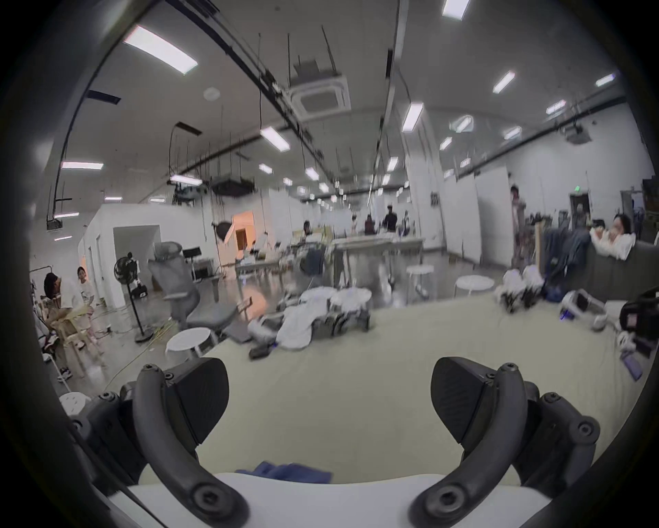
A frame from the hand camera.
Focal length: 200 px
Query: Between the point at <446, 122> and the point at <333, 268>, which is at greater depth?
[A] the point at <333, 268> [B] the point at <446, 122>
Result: B
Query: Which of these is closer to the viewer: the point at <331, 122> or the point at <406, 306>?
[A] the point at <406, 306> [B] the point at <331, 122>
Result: A
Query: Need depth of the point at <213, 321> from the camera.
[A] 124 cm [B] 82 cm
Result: A
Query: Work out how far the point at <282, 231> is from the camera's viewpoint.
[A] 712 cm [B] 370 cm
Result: A
